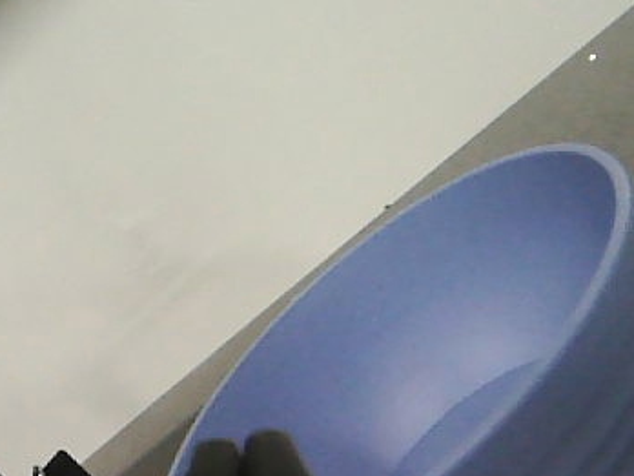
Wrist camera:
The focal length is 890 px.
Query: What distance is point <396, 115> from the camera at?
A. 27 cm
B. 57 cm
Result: B. 57 cm
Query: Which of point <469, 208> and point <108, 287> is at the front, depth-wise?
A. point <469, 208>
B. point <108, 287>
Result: A. point <469, 208>
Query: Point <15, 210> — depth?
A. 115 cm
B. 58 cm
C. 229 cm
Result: B. 58 cm
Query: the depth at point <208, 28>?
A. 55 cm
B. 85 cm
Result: A. 55 cm
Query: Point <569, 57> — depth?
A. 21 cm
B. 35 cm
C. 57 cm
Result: C. 57 cm
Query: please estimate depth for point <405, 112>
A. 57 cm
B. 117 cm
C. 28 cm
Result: A. 57 cm
